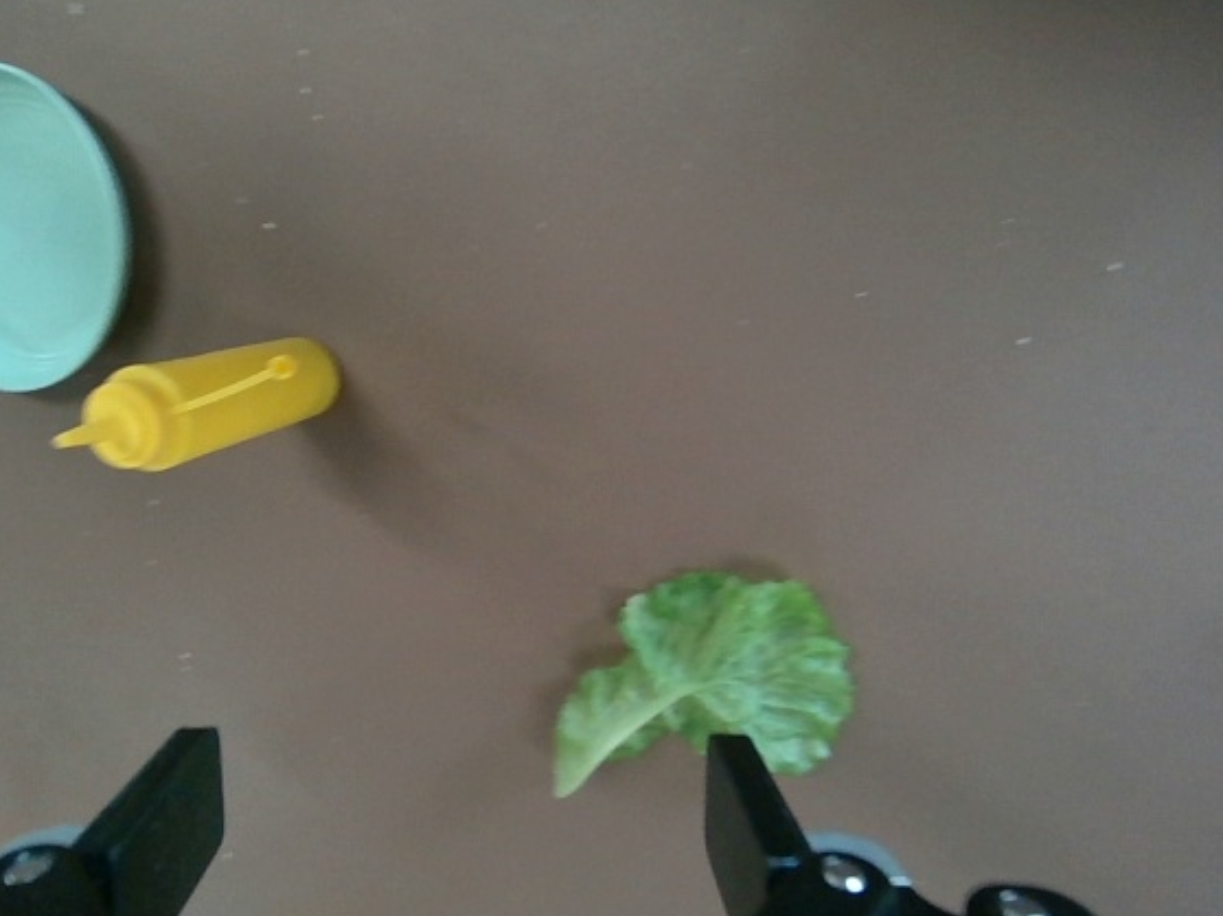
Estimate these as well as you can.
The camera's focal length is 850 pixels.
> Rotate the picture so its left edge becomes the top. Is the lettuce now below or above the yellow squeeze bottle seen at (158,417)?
below
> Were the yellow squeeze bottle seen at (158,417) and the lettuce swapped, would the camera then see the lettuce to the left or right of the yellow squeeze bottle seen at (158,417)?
left
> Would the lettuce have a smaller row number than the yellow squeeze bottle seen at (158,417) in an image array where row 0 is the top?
no
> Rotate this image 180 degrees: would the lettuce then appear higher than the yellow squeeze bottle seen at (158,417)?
yes
